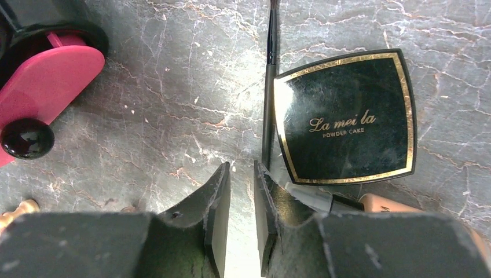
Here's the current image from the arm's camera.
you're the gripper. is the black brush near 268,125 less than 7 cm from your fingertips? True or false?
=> True
